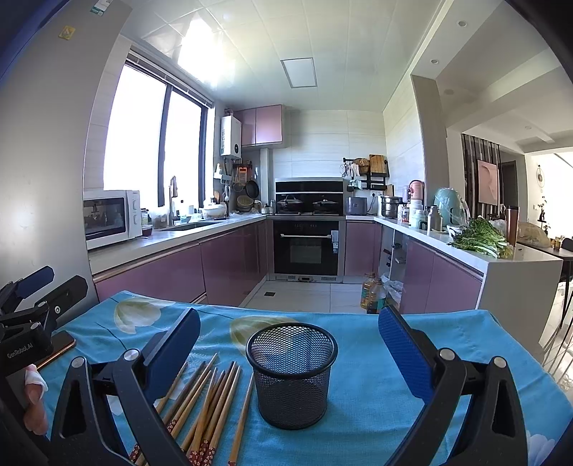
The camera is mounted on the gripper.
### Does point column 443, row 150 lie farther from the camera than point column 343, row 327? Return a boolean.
True

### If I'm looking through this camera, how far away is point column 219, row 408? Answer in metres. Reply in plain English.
It's about 0.20m away.

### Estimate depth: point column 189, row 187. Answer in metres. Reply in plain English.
It's about 2.17m away.

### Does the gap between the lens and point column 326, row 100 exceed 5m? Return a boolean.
False

